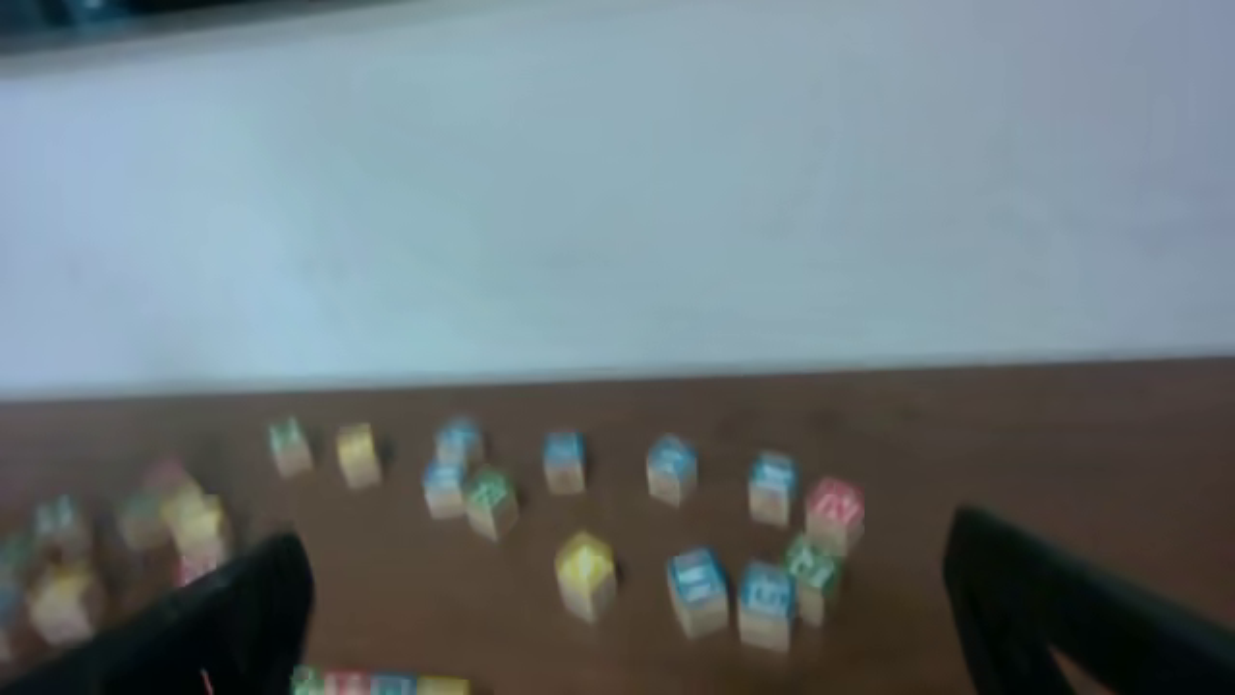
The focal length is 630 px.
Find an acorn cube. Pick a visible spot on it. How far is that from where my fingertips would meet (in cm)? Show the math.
Where the fingertips would meet: pixel (610, 574), depth ≈ 9.5 cm
Acorn cube: pixel (670, 456), depth ≈ 50.6 cm
Ahead = object depth − fingertip depth = 50.6 − 9.5 = 41.1 cm
Right of the fingertips ≈ 4.8 cm
Down from the fingertips ≈ 5.5 cm
Straight-line distance = √(ahead² + right² + down²) = √(41.1² + 4.8² + 5.5²) = 41.7 cm
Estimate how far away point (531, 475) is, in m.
0.551
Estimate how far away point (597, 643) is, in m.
0.405
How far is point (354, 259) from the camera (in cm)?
64.1
